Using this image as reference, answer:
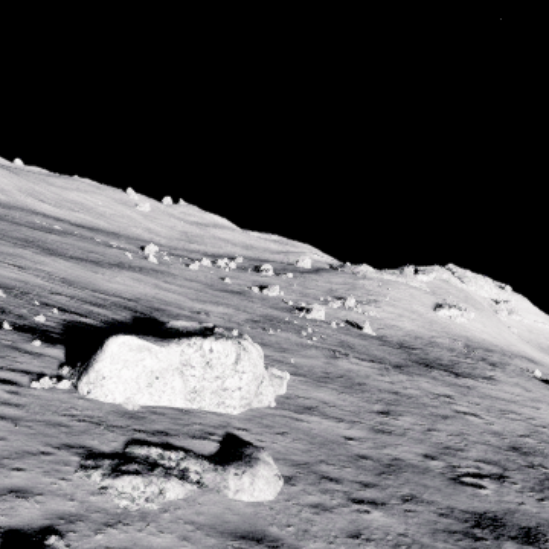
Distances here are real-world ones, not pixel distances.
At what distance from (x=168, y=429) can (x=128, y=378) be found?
1.72 metres

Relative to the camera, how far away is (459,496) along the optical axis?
1332 centimetres

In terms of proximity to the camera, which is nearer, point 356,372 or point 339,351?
point 356,372

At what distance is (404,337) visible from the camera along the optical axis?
57.2 meters

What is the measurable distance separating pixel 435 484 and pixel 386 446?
267 centimetres

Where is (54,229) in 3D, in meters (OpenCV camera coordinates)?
(-24.01, -4.49, 56.74)

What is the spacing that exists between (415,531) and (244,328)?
74.0 ft

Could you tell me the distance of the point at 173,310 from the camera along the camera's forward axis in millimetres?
31163

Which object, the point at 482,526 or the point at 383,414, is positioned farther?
the point at 383,414

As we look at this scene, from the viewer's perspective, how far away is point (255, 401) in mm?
16054

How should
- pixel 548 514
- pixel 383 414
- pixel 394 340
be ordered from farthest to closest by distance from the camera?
pixel 394 340 → pixel 383 414 → pixel 548 514

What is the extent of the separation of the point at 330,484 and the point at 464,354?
51.5 m

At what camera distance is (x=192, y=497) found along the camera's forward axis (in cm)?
897

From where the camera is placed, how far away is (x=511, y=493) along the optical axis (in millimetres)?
14872

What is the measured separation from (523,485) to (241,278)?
182 ft

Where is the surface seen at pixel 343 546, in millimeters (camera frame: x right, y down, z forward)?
(1330, 5213, 8730)

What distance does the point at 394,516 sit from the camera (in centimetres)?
1070

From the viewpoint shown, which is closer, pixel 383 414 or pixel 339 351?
pixel 383 414

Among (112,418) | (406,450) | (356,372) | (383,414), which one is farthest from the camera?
(356,372)

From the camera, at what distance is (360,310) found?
219 ft

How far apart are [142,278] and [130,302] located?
37.1ft

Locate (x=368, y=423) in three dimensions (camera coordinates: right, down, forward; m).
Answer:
(3.78, 6.01, 18.72)

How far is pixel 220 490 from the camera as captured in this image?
9.50 meters
